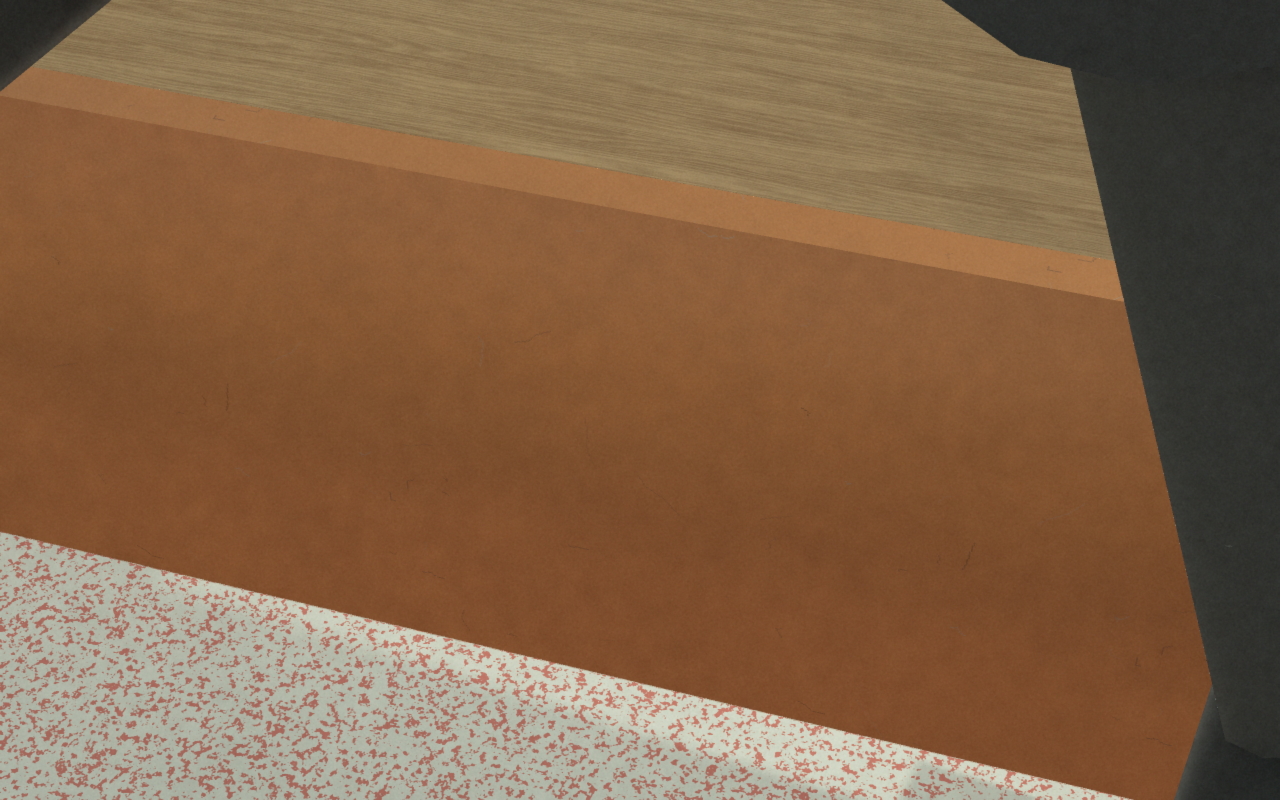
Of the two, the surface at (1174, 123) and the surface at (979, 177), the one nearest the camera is the surface at (1174, 123).
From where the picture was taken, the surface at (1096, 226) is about 7.4ft away.
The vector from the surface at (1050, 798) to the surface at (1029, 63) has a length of 6.4ft.
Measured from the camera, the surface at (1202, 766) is 1.6ft away.
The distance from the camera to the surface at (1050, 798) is 2.1ft.
